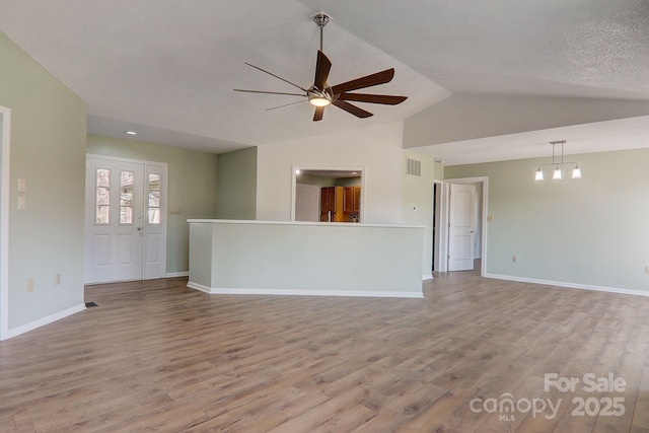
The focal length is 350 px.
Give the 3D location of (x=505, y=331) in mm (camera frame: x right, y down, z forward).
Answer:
(1866, 1181, 3631)

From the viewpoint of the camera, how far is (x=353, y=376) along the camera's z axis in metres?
2.53

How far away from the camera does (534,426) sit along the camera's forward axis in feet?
6.47

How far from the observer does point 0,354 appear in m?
2.77

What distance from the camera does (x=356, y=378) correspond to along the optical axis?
2498mm

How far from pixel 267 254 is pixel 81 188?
7.90 feet

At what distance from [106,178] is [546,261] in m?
7.77

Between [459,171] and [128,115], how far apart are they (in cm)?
627

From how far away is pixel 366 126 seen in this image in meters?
6.05

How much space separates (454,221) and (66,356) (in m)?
7.07

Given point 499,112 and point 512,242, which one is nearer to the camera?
point 499,112

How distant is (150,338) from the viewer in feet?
10.6

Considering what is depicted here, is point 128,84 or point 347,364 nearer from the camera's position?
point 347,364

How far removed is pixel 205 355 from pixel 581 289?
6145mm

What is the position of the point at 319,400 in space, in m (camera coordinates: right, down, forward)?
(-0.03, 1.15, 2.20)

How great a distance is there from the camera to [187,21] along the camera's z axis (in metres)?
2.87

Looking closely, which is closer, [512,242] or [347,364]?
[347,364]

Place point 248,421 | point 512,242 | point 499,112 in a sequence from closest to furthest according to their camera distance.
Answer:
point 248,421
point 499,112
point 512,242

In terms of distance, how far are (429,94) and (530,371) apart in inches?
151

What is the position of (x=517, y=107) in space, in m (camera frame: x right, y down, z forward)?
(2.58, -1.45, 4.70)

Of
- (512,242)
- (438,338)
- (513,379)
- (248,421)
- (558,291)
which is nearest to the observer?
(248,421)

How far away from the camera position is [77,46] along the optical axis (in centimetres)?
310

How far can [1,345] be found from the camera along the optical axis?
295 centimetres
